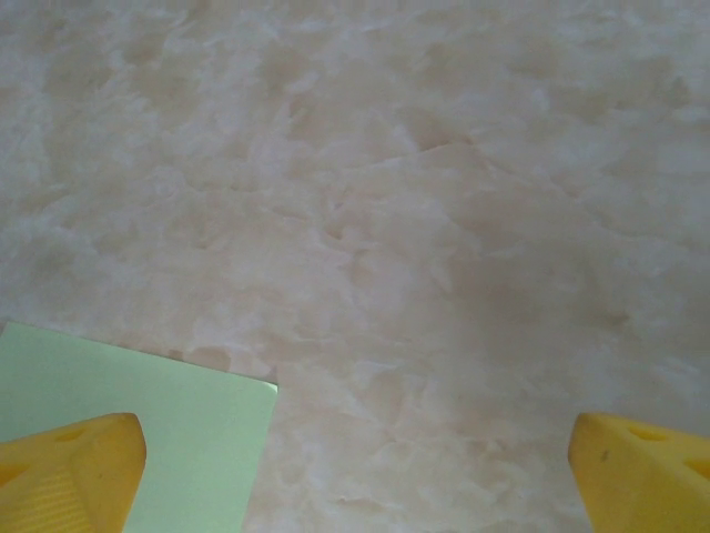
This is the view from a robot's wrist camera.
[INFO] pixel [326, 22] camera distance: 12.8 inches
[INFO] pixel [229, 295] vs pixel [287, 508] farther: pixel [229, 295]
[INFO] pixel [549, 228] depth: 9.2 inches
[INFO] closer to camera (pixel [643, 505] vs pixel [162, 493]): pixel [643, 505]
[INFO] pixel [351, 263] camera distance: 9.8 inches
